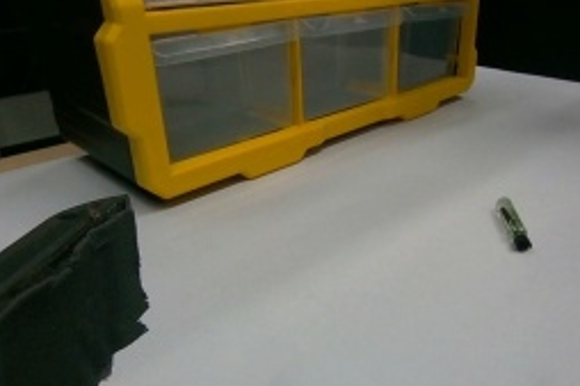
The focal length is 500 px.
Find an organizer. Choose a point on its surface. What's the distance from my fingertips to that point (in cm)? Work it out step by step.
Where the fingertips would meet: pixel (378, 231), depth ≈ 11.4 cm
Organizer: pixel (126, 71), depth ≈ 27.6 cm
Forward = object depth - fingertip depth = 27.6 - 11.4 = 16.2 cm
Right of the fingertips ≈ -12.6 cm
Down from the fingertips ≈ -7.8 cm
Straight-line distance = √(forward² + right² + down²) = √(16.2² + (-12.6)² + (-7.8)²) = 22.0 cm
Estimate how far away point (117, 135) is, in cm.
31.0
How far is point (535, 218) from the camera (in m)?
0.31
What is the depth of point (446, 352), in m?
0.21
